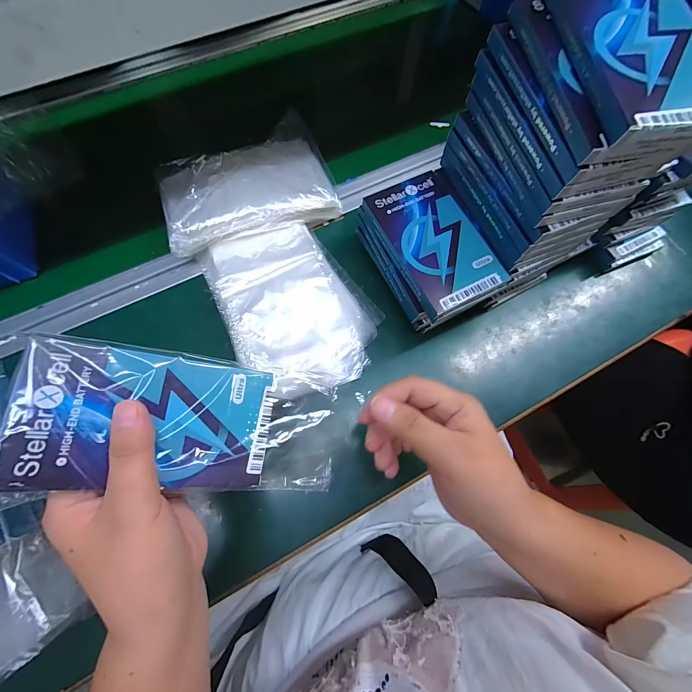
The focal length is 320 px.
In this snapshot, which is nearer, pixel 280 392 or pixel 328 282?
pixel 280 392

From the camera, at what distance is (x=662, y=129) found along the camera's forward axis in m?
0.169

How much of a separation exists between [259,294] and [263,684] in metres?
0.348

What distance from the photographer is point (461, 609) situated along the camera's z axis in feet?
0.709

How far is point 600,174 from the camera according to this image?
200 millimetres

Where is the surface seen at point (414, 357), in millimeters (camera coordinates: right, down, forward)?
(71, 12, 329)

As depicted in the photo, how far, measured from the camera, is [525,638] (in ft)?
0.598

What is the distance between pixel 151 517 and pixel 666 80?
368mm

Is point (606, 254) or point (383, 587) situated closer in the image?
point (383, 587)

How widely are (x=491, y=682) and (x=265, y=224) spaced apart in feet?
1.280

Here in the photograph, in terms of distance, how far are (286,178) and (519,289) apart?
287mm

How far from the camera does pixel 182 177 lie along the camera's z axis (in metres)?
0.342

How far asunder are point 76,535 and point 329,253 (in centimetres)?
30.7

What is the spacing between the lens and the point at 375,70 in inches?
28.35

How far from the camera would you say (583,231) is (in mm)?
263

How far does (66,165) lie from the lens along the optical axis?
36.9cm

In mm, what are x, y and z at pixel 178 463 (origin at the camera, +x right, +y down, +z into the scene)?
(-101, 71, 190)

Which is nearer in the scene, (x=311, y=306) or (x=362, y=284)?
(x=311, y=306)

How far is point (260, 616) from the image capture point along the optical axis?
317 mm

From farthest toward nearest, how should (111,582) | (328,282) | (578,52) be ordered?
(328,282), (578,52), (111,582)

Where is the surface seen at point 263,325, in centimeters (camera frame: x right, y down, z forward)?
(-8.0, -2.0, 30.6)

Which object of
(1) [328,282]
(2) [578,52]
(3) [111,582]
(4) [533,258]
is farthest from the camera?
(1) [328,282]

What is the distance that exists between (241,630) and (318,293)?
0.338 metres
